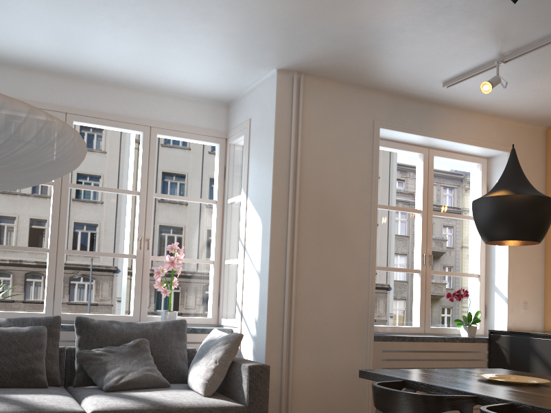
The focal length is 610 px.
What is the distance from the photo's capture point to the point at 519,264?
558 cm

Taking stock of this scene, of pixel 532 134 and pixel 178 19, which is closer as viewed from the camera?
pixel 178 19

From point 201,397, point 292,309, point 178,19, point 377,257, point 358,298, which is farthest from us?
point 377,257

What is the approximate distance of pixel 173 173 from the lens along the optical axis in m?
55.7

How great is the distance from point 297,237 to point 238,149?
2638 centimetres

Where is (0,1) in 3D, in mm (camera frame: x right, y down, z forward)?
(-1673, -1240, 3740)

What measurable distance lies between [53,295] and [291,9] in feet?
9.02

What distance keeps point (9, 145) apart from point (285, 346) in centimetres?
283

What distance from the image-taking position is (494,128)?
5623 millimetres

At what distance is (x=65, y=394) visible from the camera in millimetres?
3543

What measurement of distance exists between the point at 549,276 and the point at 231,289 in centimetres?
2470

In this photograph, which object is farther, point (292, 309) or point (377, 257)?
point (377, 257)

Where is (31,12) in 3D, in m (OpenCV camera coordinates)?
(-1.53, -1.22, 3.86)

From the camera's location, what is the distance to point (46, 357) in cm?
389

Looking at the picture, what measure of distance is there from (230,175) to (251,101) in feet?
44.0

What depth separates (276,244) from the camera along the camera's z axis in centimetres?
449

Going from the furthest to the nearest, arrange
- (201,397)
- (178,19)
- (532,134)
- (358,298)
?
1. (532,134)
2. (358,298)
3. (178,19)
4. (201,397)

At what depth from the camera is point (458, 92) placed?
5.04m

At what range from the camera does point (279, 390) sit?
435 centimetres

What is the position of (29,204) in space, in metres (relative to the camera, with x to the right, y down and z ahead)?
(-22.81, -0.17, 55.66)

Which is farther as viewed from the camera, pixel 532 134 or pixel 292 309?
pixel 532 134

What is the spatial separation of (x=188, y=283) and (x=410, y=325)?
2125cm

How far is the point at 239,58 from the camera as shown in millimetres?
4493
